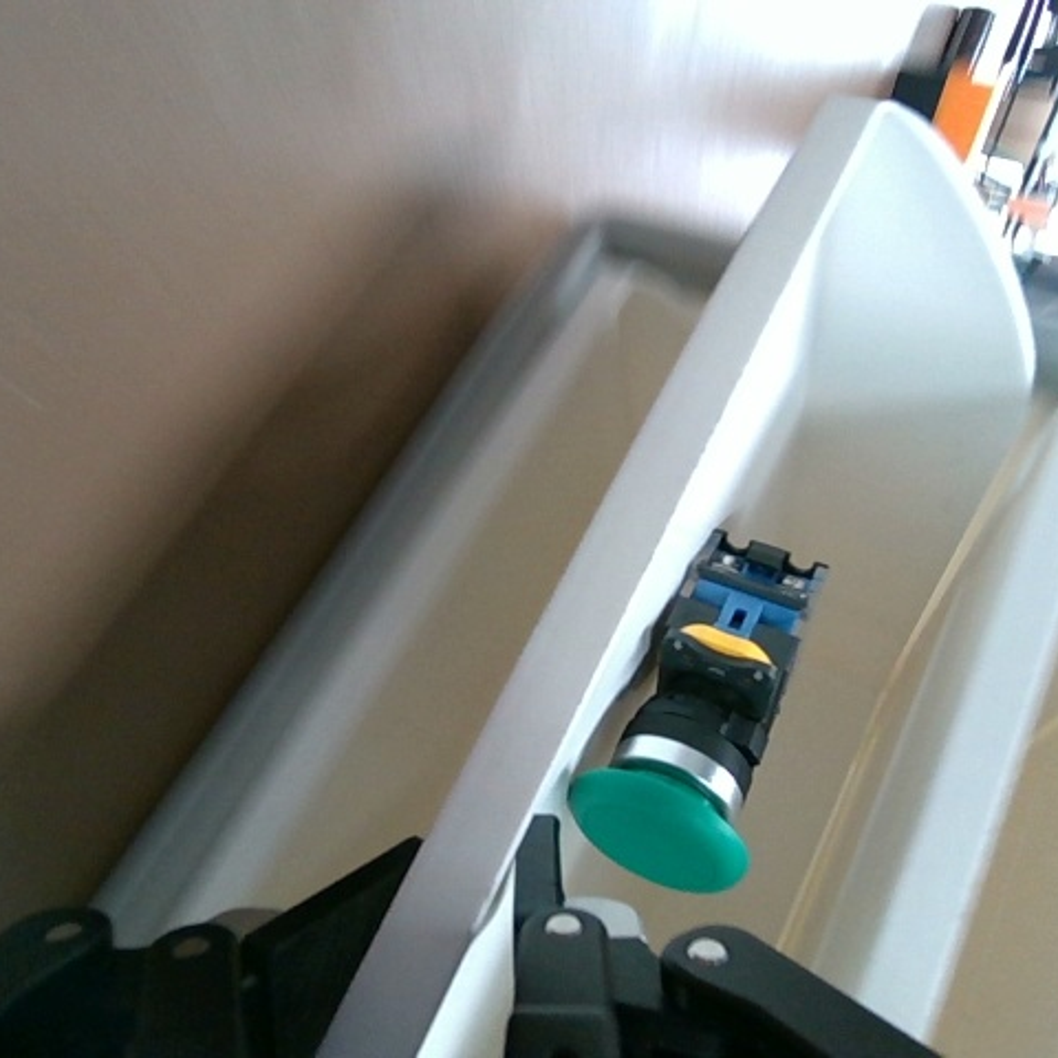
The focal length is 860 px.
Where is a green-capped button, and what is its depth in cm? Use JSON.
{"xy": [651, 821], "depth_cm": 16.5}
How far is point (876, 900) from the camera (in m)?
0.163
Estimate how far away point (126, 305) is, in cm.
13.4
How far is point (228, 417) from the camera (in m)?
0.164
